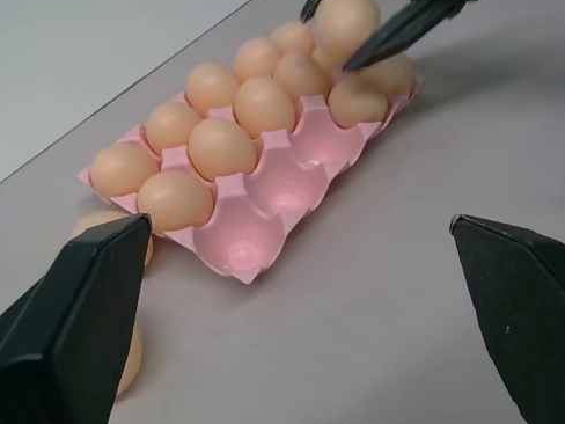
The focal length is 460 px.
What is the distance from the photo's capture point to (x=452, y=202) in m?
0.296

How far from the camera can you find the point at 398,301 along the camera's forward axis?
0.249m

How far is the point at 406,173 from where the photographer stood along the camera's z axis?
0.315 metres

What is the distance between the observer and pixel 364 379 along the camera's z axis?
0.724ft

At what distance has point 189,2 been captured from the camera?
1.586ft

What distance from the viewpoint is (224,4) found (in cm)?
48.1

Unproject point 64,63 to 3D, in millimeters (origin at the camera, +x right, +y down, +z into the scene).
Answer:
(-202, -138, 408)

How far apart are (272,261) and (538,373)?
0.578ft

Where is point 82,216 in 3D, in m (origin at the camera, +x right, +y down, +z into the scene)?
(-0.131, 0.003, 0.293)

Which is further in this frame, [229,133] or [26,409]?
[229,133]

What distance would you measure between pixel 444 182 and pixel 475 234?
22.4 centimetres

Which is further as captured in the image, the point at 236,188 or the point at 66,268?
the point at 236,188

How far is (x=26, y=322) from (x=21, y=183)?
0.293 metres

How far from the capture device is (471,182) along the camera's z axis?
307 millimetres

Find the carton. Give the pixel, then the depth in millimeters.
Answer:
[270, 188], 284 millimeters

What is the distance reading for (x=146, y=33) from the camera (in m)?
0.443

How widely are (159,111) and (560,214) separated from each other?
25.9cm

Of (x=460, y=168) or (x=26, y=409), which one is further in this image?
(x=460, y=168)
